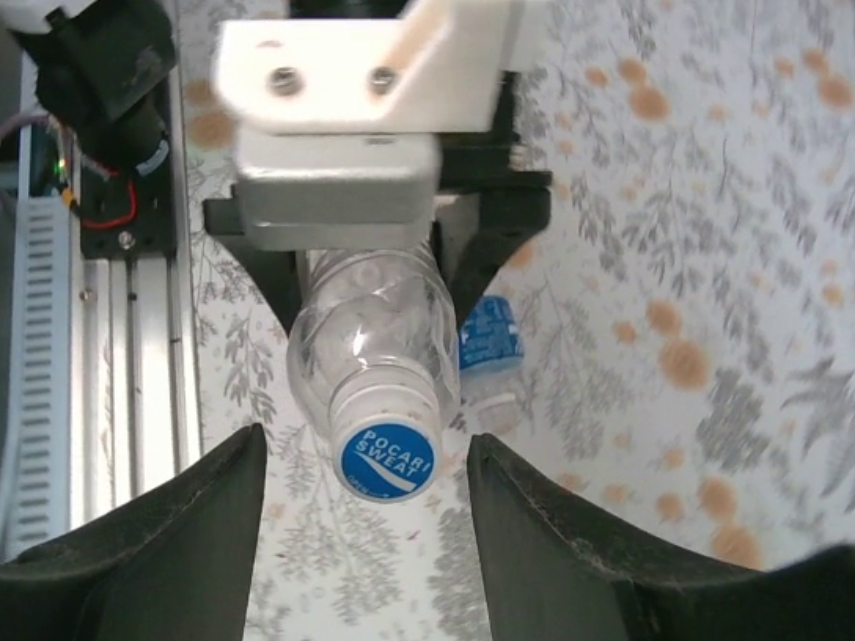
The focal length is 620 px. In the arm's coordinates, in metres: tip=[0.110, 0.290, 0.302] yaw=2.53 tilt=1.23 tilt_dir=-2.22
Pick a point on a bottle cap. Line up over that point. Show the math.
Bottle cap: pixel (387, 457)
Going straight down, the gripper lands at: (363, 452)
Gap right in the image ≈ 0.007 m
Gap up in the image ≈ -0.001 m
Image right, in the arm's axes = (cos(yaw), sin(yaw)) = (cos(2.53), sin(2.53)) = (-0.819, 0.574)
Image up, in the arm's axes = (-sin(yaw), cos(yaw)) = (-0.574, -0.819)
Move = gap right × image right + gap up × image up = 0.007 × (-0.819, 0.574) + (-0.001) × (-0.574, -0.819) = (-0.005, 0.005) m
Goal = tip + move = (0.110, 0.290) + (-0.005, 0.005) = (0.105, 0.295) m
Distance to move = √((-0.005)² + 0.005²) = 0.007 m
Lined up to begin with (within 0.02 m)? 0.007 < 0.02, so yes
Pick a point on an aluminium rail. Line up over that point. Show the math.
Aluminium rail: pixel (135, 384)
Going straight down, the gripper lands at: (363, 452)
Gap right in the image ≈ -0.142 m
Gap up in the image ≈ 0.108 m
Image right, in the arm's axes = (cos(yaw), sin(yaw)) = (cos(2.53), sin(2.53)) = (-0.819, 0.574)
Image up, in the arm's axes = (-sin(yaw), cos(yaw)) = (-0.574, -0.819)
Move = gap right × image right + gap up × image up = -0.142 × (-0.819, 0.574) + 0.108 × (-0.574, -0.819) = (0.054, -0.170) m
Goal = tip + move = (0.110, 0.290) + (0.054, -0.170) = (0.164, 0.120) m
Distance to move = √(0.054² + (-0.170)²) = 0.178 m
Lined up to begin with (within 0.02 m)? 0.178 ≥ 0.02, so no
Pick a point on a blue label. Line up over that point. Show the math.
Blue label: pixel (491, 338)
Going straight down, the gripper lands at: (363, 452)
Gap right in the image ≈ 0.103 m
Gap up in the image ≈ 0.130 m
Image right, in the arm's axes = (cos(yaw), sin(yaw)) = (cos(2.53), sin(2.53)) = (-0.819, 0.574)
Image up, in the arm's axes = (-sin(yaw), cos(yaw)) = (-0.574, -0.819)
Move = gap right × image right + gap up × image up = 0.103 × (-0.819, 0.574) + 0.130 × (-0.574, -0.819) = (-0.159, -0.047) m
Goal = tip + move = (0.110, 0.290) + (-0.159, -0.047) = (-0.049, 0.243) m
Distance to move = √((-0.159)² + (-0.047)²) = 0.166 m
Lined up to begin with (within 0.02 m)? 0.166 ≥ 0.02, so no
